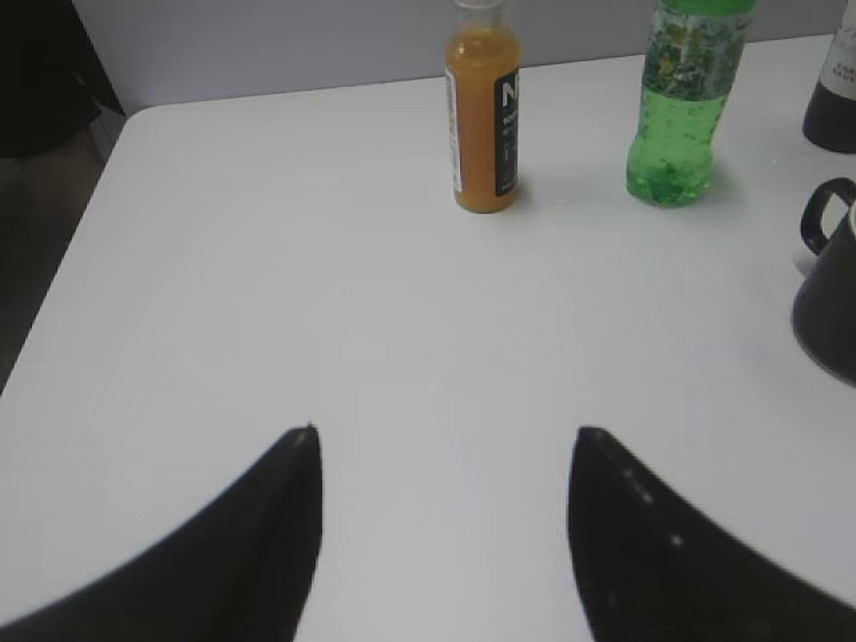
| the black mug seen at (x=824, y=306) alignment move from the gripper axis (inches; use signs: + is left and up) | -8, -2 |
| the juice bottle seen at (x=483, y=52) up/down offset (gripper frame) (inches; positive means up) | 3 |
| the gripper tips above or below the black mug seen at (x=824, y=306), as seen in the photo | below |
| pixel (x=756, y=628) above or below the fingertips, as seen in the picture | below |
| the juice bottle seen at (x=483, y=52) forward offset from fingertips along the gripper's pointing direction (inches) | 13 |
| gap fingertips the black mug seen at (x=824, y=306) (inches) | 12 |
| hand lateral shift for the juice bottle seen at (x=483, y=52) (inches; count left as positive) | -1 |
